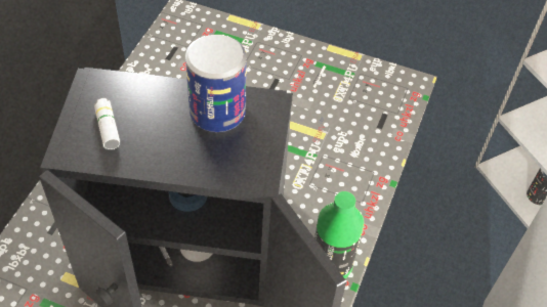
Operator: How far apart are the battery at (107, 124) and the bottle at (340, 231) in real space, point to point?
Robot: Measured point to point, the battery at (107, 124) and the bottle at (340, 231) are 0.368 m apart.
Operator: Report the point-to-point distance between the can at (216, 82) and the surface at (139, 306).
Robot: Between the can at (216, 82) and the surface at (139, 306), the distance is 0.348 m.
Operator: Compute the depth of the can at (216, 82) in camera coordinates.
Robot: Measured from the camera, the can at (216, 82) is 0.898 m away.
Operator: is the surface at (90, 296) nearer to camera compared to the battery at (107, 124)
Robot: no
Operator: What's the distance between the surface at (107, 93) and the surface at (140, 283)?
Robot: Going straight from the surface at (107, 93) to the surface at (140, 283) covers 0.320 m.
